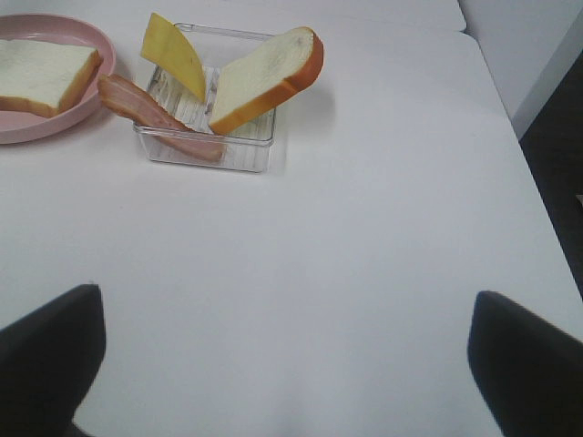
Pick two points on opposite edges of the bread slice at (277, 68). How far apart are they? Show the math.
Real size ≈ 13.0 cm
Opposite edges: (212, 109), (321, 42)
Size in pixels = sqrt((321 - 212)^2 + (109 - 42)^2) = 128 px
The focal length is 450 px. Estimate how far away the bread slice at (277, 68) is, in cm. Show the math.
Depth = focal length * real size / size in pixels = 450 * 13.0 / 128 = 45.7 cm
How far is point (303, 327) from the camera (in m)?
0.360
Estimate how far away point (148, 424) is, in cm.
30.8
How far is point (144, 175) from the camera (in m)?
0.446
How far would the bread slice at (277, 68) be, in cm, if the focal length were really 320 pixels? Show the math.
Depth = focal length * real size / size in pixels = 320 * 13.0 / 128 = 32.5 cm
